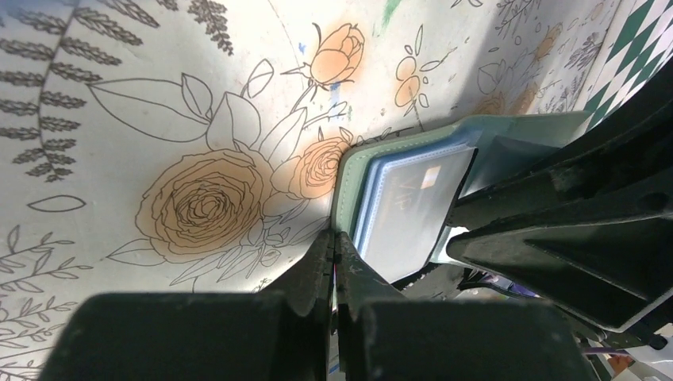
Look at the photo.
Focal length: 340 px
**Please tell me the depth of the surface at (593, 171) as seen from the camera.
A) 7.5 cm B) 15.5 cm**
B) 15.5 cm

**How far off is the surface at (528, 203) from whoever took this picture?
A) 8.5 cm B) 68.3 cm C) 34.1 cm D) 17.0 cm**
D) 17.0 cm

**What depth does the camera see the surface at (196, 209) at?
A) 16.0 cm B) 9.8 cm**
B) 9.8 cm

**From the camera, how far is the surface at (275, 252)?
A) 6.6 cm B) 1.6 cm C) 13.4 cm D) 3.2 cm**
C) 13.4 cm

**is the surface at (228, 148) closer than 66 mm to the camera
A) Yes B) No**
B) No

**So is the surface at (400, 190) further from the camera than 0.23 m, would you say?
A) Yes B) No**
B) No

